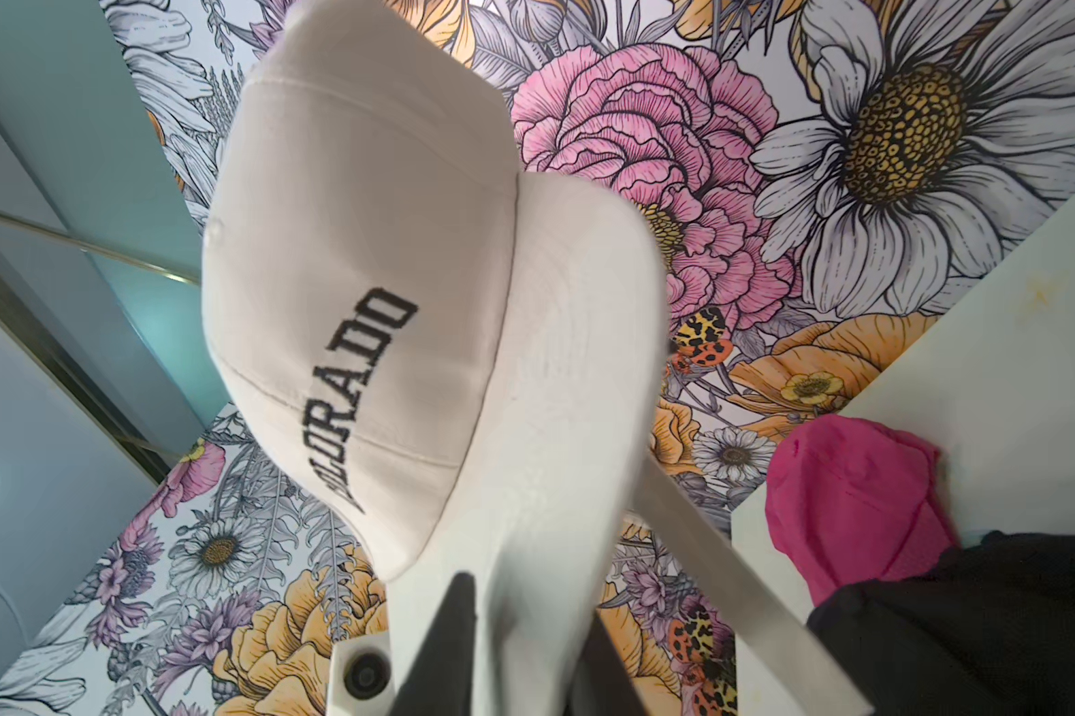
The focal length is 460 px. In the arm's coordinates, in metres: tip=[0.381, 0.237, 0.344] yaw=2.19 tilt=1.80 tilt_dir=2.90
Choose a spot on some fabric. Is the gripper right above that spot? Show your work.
Fabric: at (854, 513)
Going straight down, the gripper lands at: (766, 682)
Offset right in the picture ~ 0.119 m
Offset up in the picture ~ 0.323 m
Picture right, in the arm's axes = (cos(yaw), sin(yaw)) = (cos(2.19), sin(2.19)) = (-0.580, 0.814)
Picture up, in the arm's axes = (-sin(yaw), cos(yaw)) = (-0.814, -0.580)
Move = offset right * picture right + offset up * picture up = 0.119 * (-0.580, 0.814) + 0.323 * (-0.814, -0.580) = (-0.332, -0.090) m
Target = tip + move = (0.381, 0.237) + (-0.332, -0.090) = (0.049, 0.147) m
Distance to move = sqrt((-0.332)**2 + (-0.090)**2) = 0.344 m
Lined up (within 0.02 m)? 0.344 >= 0.02, so no
